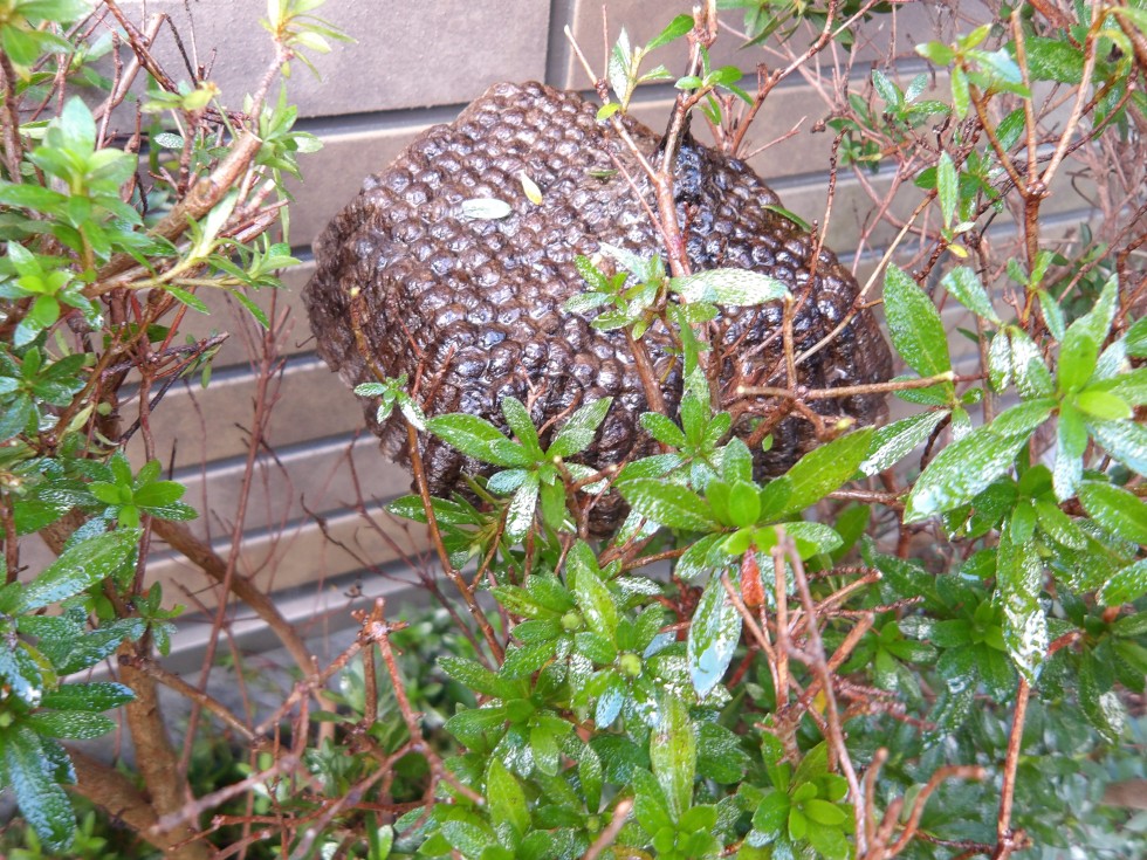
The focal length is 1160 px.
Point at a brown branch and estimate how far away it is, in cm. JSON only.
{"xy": [238, 587], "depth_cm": 49.3}
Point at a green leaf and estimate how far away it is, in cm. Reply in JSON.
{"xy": [1022, 603], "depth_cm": 31.8}
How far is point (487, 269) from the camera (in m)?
0.417
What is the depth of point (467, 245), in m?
0.423
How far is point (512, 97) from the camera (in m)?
0.460
